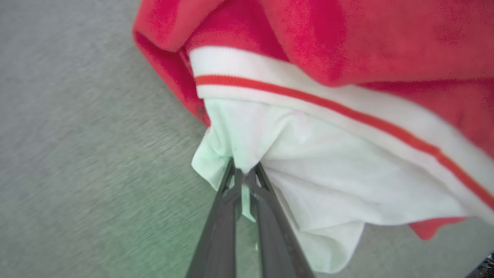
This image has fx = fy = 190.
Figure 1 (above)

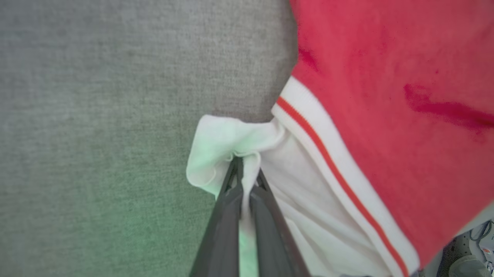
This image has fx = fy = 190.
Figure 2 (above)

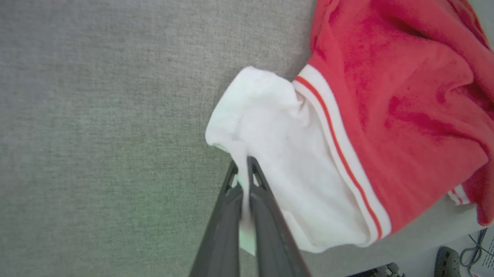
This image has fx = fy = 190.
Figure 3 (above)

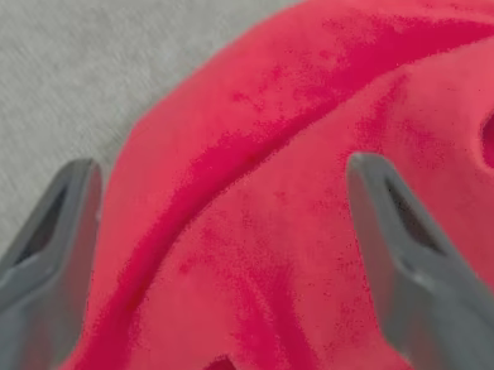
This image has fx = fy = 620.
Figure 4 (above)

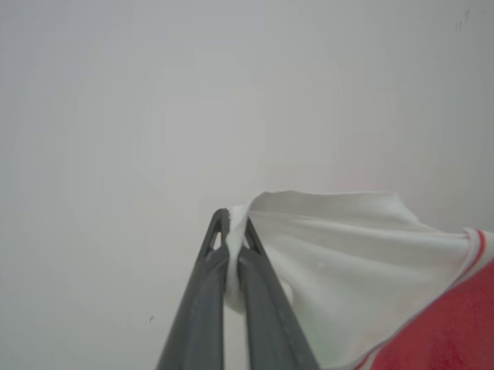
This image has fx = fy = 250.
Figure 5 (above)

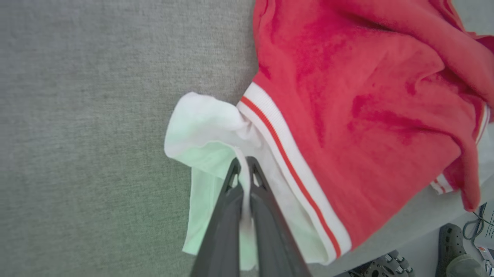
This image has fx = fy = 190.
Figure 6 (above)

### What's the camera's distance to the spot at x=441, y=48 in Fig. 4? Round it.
Around 18 centimetres

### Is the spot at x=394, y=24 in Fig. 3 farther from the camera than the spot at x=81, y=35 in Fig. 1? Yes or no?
Yes

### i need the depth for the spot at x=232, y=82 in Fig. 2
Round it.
Around 9 centimetres

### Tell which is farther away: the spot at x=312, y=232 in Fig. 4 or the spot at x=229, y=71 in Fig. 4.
The spot at x=229, y=71 in Fig. 4

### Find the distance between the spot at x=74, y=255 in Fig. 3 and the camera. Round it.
Around 10 centimetres

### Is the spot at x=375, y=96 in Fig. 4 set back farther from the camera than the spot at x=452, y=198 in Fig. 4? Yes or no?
Yes

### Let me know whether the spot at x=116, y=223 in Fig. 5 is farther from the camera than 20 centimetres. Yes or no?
Yes

